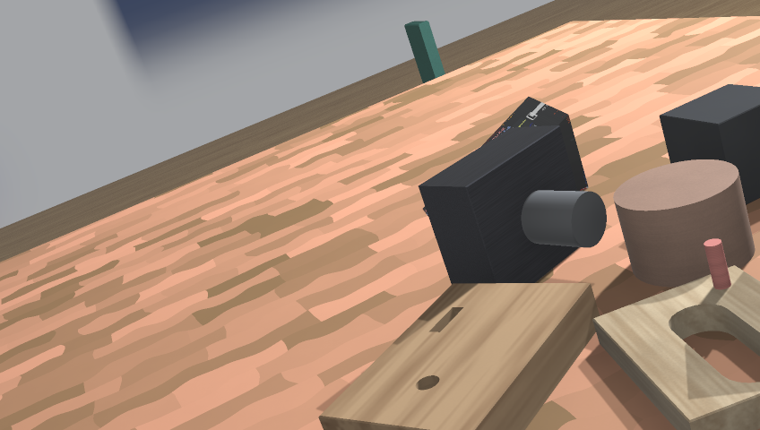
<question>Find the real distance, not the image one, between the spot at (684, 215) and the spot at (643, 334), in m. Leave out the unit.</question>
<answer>0.06</answer>
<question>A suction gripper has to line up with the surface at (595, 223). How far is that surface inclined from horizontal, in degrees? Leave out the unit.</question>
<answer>90</answer>
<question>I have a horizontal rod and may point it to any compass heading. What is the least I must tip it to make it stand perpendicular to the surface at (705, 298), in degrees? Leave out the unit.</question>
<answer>90</answer>
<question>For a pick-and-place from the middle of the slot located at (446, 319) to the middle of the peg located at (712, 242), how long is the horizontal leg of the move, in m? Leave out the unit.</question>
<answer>0.11</answer>
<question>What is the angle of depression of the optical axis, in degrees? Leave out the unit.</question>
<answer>18</answer>
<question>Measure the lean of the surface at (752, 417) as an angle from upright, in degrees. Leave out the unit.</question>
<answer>0</answer>
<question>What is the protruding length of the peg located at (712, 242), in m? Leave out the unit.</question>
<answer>0.02</answer>
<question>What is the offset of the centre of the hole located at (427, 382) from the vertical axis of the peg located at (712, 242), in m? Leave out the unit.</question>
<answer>0.12</answer>
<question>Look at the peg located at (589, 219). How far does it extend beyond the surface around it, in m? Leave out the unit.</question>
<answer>0.03</answer>
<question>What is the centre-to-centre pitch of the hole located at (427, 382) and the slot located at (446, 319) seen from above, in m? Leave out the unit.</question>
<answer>0.05</answer>
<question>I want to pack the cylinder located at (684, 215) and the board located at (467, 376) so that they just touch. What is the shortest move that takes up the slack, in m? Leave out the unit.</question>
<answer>0.03</answer>
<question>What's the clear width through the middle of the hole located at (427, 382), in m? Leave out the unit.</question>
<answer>0.01</answer>
